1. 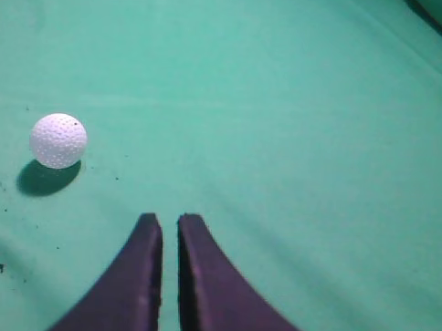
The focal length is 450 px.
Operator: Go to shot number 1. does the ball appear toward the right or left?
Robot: left
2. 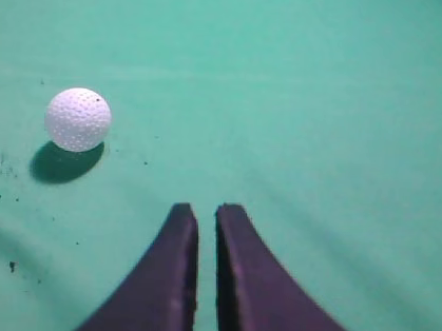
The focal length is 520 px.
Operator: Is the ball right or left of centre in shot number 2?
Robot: left
